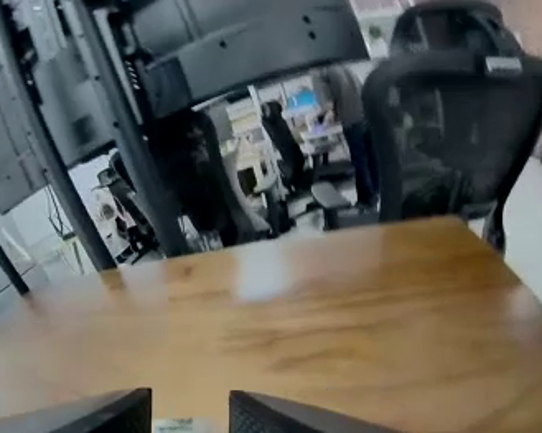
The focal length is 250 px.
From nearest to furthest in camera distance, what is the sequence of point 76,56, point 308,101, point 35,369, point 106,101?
1. point 35,369
2. point 106,101
3. point 76,56
4. point 308,101

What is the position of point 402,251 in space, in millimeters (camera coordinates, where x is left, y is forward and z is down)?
(-153, 287, 34)

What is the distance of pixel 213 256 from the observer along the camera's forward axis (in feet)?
1.279

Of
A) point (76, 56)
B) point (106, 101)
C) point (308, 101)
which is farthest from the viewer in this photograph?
point (308, 101)

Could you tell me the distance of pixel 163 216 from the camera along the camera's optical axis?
0.436 meters

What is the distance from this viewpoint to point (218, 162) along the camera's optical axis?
93.8 cm

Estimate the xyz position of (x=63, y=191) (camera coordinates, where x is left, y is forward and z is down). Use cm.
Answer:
(42.1, 40.9, -7.6)

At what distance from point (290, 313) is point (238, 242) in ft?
2.708

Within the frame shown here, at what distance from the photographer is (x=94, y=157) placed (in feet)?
1.675

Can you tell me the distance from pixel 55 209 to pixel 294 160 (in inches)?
82.40

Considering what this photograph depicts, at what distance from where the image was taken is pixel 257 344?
0.623ft

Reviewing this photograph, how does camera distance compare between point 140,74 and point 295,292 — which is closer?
point 295,292

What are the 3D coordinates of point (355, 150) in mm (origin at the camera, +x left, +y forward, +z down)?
(-730, 2251, -574)

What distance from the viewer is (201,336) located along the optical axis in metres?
0.211

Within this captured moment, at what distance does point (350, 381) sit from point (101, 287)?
44.2 centimetres

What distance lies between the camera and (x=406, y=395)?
12.6cm

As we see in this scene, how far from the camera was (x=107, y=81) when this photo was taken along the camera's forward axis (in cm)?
35.0

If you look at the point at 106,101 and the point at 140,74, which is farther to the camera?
the point at 140,74

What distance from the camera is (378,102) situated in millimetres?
455

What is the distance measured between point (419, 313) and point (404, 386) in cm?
7.2

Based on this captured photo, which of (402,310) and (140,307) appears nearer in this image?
(402,310)

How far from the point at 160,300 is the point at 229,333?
0.445 ft

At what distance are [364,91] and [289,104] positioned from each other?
265.0 cm
